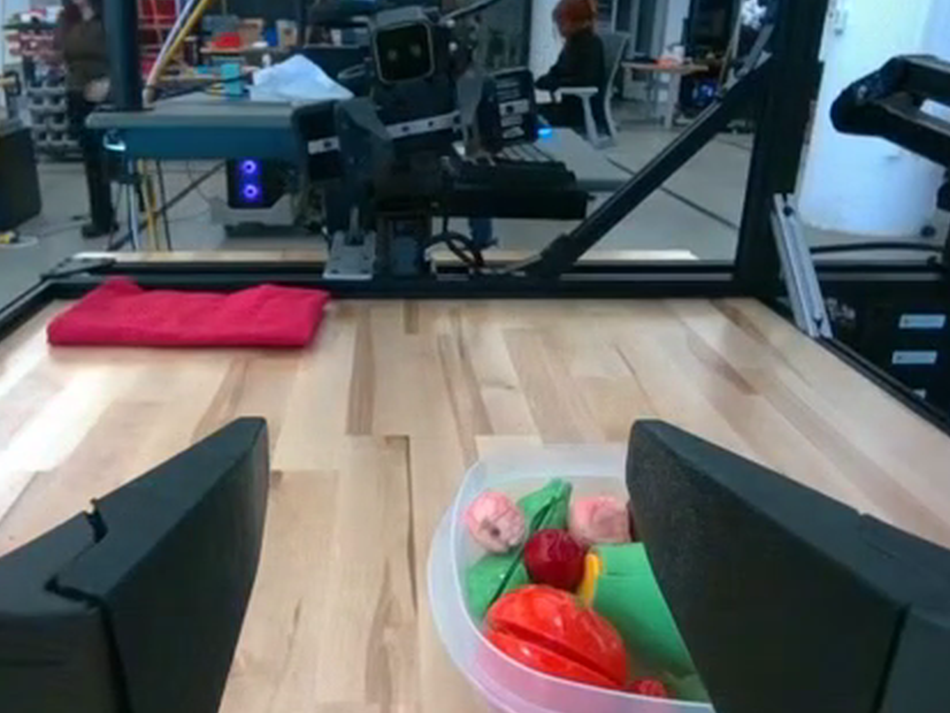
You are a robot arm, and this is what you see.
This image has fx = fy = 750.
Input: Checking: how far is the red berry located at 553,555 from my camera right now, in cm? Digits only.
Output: 32.9
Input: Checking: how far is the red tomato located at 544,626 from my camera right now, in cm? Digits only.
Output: 27.8
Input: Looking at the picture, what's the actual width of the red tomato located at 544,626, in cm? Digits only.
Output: 3.0
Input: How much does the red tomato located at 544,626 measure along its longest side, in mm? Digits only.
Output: 53
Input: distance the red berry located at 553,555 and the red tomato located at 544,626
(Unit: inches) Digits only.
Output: 2.1
